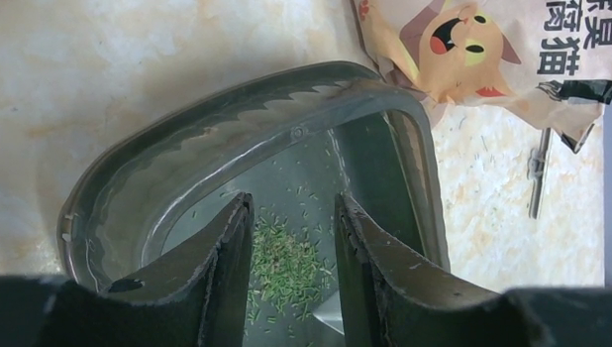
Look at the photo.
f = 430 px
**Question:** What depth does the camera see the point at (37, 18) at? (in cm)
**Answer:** The z-distance from the camera to the point at (37, 18) is 25.4 centimetres.

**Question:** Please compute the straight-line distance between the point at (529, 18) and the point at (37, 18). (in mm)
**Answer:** The point at (529, 18) and the point at (37, 18) sit about 333 millimetres from each other.

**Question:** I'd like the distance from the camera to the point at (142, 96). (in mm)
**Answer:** The range from the camera to the point at (142, 96) is 296 millimetres.

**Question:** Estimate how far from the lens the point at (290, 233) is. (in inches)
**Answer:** The point at (290, 233) sits 14.8 inches from the camera.

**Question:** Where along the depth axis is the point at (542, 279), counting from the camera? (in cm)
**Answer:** The depth of the point at (542, 279) is 66.5 centimetres.

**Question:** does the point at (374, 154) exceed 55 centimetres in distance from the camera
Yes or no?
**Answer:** No.

